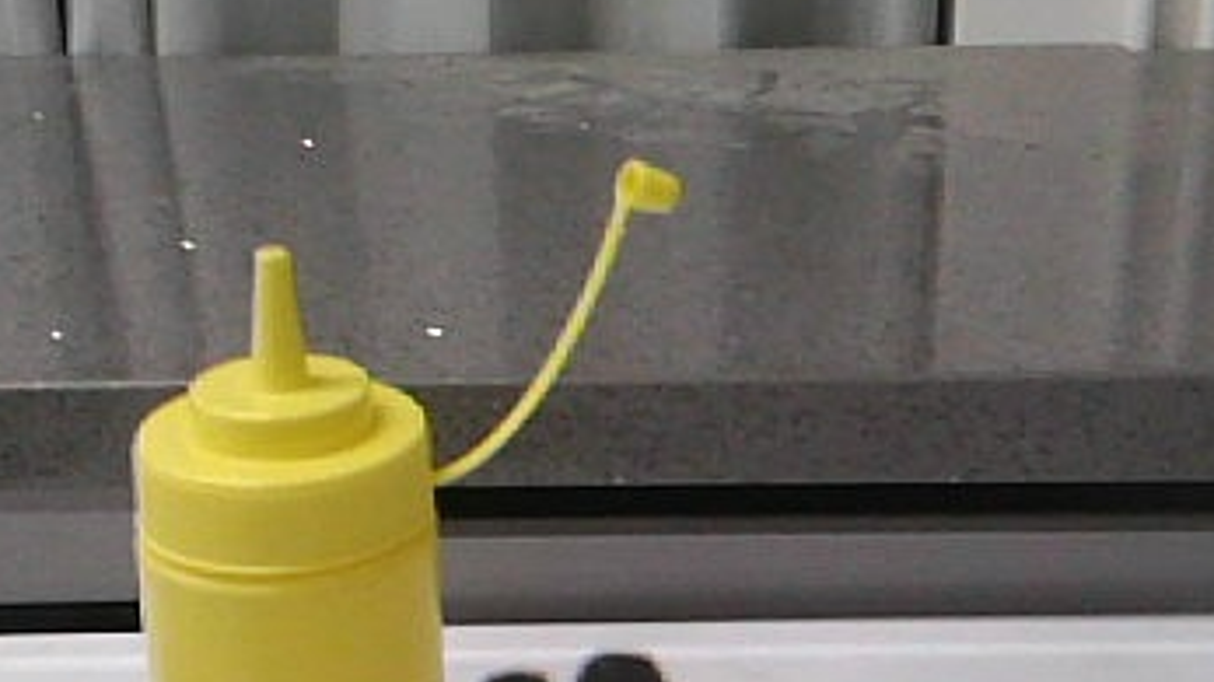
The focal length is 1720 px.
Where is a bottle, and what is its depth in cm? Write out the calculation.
Position in the image: (285, 505)
Edges: (137, 501), (438, 625)
Size in the image = √((438 − 137)² + (625 − 501)²) = 326 px
True size ≈ 6.9 cm
Depth = focal length × true size / size in the image = 1720 × 6.9 / 326 = 36.4 cm
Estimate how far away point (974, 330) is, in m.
0.614
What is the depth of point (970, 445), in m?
0.576
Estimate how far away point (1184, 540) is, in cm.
60.4
